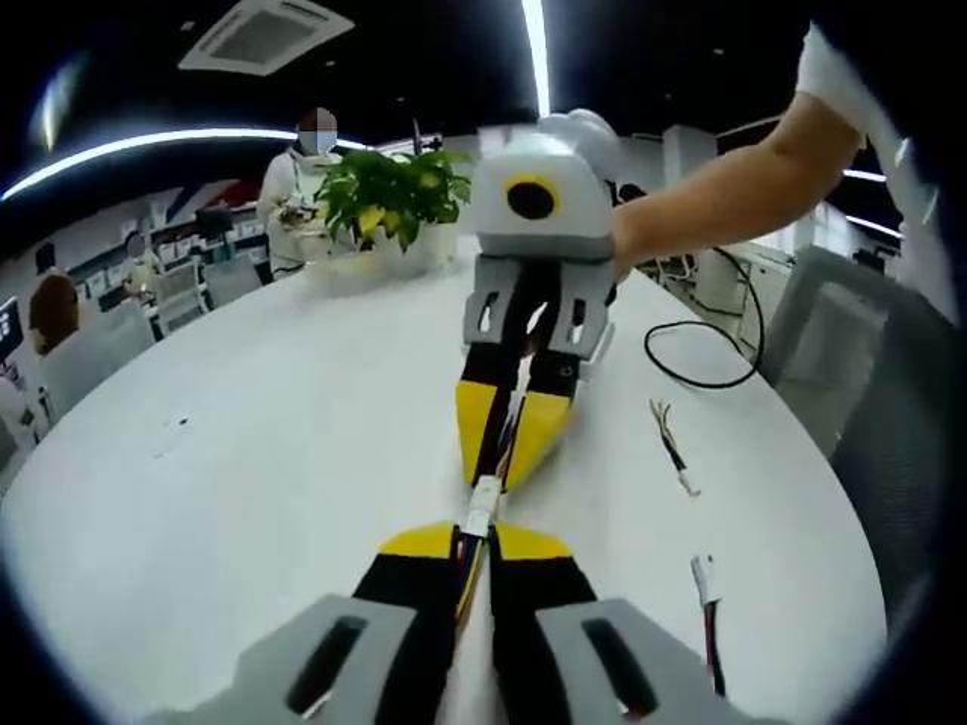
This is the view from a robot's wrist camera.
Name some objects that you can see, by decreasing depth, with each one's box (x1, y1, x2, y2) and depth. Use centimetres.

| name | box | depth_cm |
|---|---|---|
| gray office chair | [204, 255, 261, 308] | 184.9 |
| green potted plant | [316, 150, 470, 273] | 53.2 |
| wire cable with connector | [650, 399, 701, 497] | 21.5 |
| wire cable with connector | [456, 476, 503, 624] | 13.5 |

